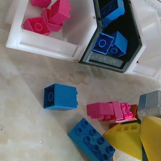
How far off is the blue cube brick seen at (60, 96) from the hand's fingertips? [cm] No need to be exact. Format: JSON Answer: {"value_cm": 13}
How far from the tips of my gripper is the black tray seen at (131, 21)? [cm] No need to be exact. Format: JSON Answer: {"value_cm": 30}
